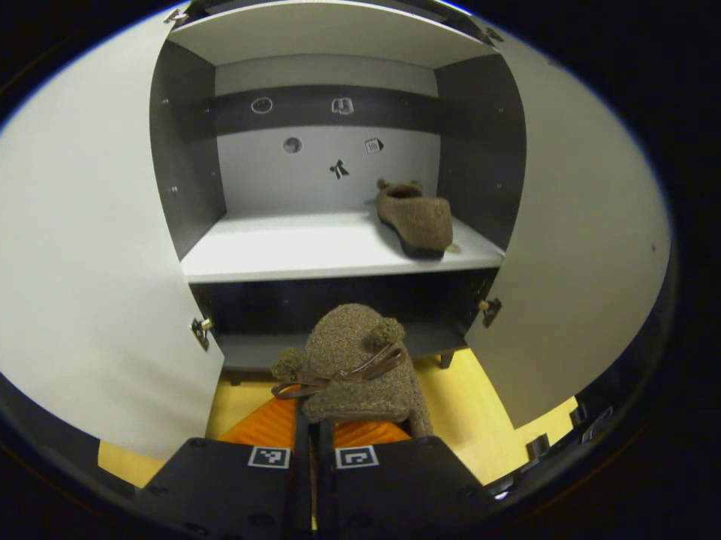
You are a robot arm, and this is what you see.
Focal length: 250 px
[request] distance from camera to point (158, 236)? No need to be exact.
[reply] about 18 cm
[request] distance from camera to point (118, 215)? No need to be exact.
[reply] about 12 cm
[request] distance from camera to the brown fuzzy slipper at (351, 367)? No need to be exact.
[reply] about 12 cm
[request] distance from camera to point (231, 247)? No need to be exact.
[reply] about 31 cm
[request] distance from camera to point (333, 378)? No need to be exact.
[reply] about 11 cm
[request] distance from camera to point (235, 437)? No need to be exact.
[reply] about 7 cm
